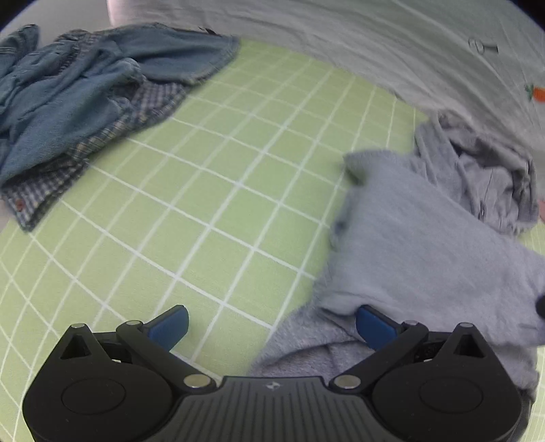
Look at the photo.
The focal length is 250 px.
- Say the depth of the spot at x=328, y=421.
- 46 mm
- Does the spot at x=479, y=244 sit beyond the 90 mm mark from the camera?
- yes
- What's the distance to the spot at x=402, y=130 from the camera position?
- 293 mm
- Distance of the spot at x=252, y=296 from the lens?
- 174 mm
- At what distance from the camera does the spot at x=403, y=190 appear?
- 181 mm
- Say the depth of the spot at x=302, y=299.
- 178 mm
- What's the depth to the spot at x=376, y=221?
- 172 mm
